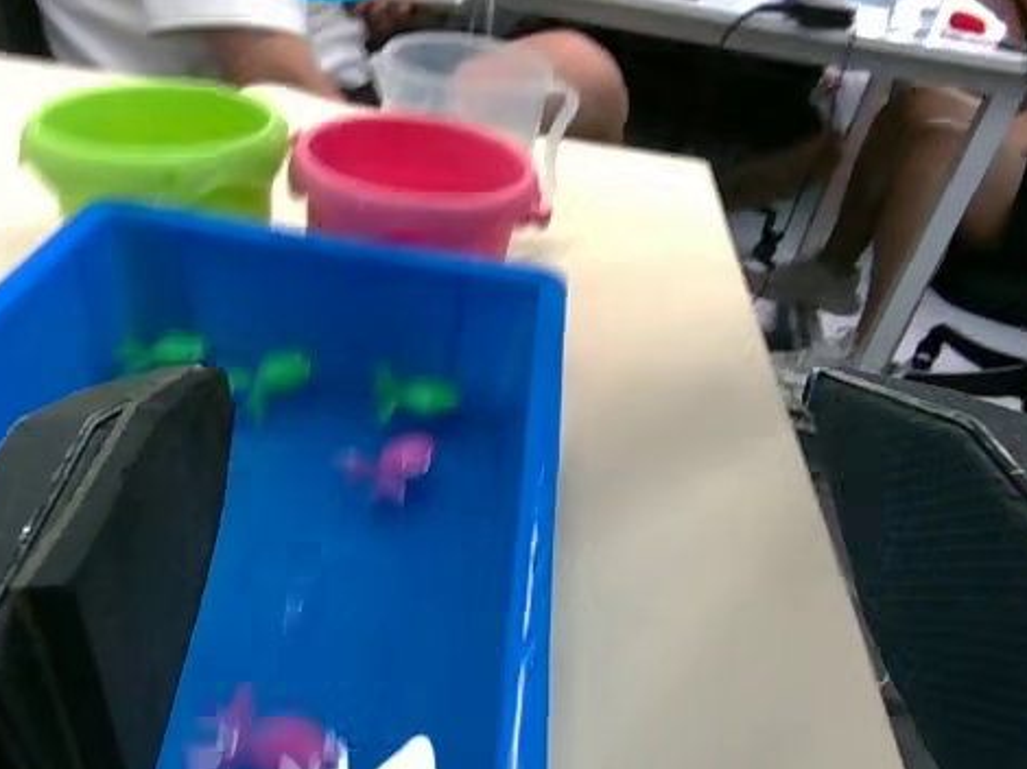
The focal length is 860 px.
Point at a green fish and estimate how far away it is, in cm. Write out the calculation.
Location: (429, 398)
Opposite edges: (376, 394), (459, 394)
Span in pixels = 459 - 376 = 83 px
Real span: about 3.5 cm
Distance = focal length * real span / span in pixels = 860 * 3.5 / 83 = 36.3 cm
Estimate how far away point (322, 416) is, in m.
0.360
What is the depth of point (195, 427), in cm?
8.4
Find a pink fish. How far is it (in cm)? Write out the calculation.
Location: (282, 748)
Opposite edges: (204, 728), (345, 758)
Span in pixels = sqrt((345 - 204)^2 + (758 - 728)^2) = 144 px
Real span: about 4.0 cm
Distance = focal length * real span / span in pixels = 860 * 4.0 / 144 = 23.9 cm
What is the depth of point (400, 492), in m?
0.324
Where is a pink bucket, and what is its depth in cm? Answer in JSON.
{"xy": [453, 175], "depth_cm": 45.6}
